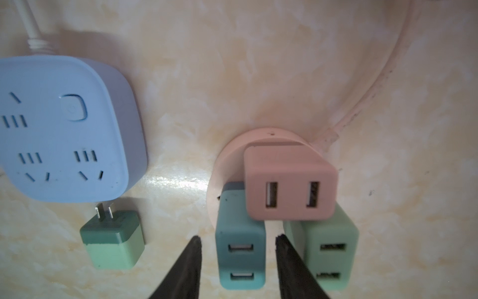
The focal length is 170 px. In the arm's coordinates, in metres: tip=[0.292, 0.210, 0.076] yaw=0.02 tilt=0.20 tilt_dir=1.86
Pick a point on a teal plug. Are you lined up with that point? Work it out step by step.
Teal plug: at (240, 256)
Spot straight below the gripper: (235, 246)
Error right in the image: about 0.003 m
Error up in the image: about 0.002 m
Image right, in the arm's axes = (cos(yaw), sin(yaw)) = (cos(0.02), sin(0.02)) = (1.000, 0.020)
Image up, in the arm's axes = (-sin(yaw), cos(yaw)) = (-0.020, 1.000)
Move = error right * image right + error up * image up = 0.003 * (1.000, 0.020) + 0.002 * (-0.020, 1.000) = (0.003, 0.002) m
New position = tip + move = (0.292, 0.210) + (0.003, 0.002) = (0.295, 0.212) m
Distance to move = sqrt(0.003^2 + 0.002^2) = 0.004 m
Lined up (within 0.02 m)? 0.004 < 0.02, so yes
